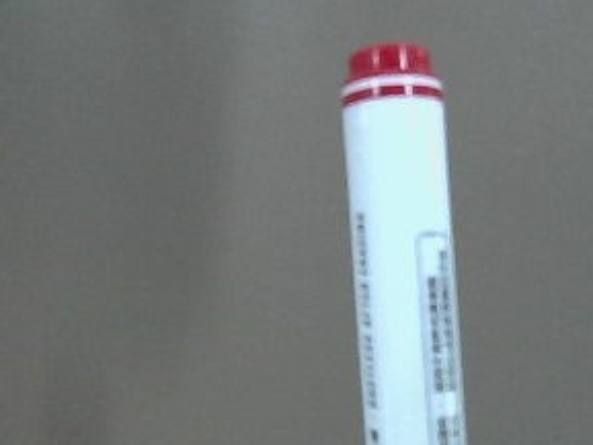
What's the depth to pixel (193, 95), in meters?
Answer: 0.281 m
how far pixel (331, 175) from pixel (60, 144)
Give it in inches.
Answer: 3.1 in
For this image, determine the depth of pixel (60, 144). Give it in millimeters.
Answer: 281 mm
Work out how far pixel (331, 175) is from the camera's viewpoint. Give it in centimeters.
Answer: 28.0 cm
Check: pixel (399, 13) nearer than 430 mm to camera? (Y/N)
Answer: Y
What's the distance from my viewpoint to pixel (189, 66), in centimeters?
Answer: 28.2 cm
